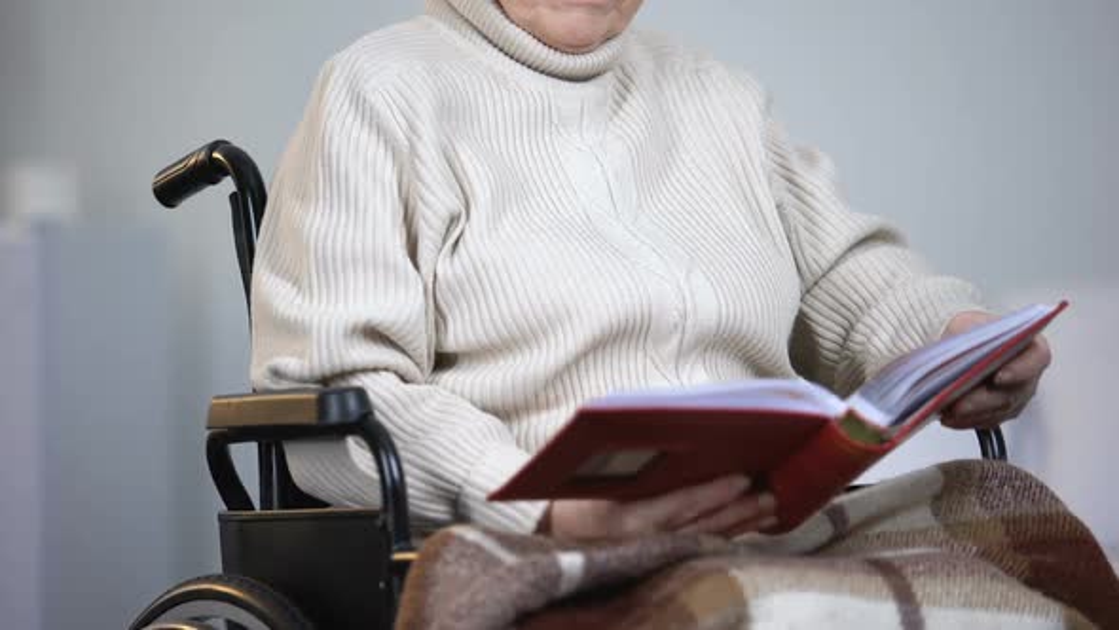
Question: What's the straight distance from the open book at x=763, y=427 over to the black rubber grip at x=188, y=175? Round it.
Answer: 0.8 m

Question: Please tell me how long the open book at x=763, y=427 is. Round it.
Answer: 0.4 m

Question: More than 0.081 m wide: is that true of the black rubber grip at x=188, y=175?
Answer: no

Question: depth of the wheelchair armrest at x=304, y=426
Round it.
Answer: 1.9 m

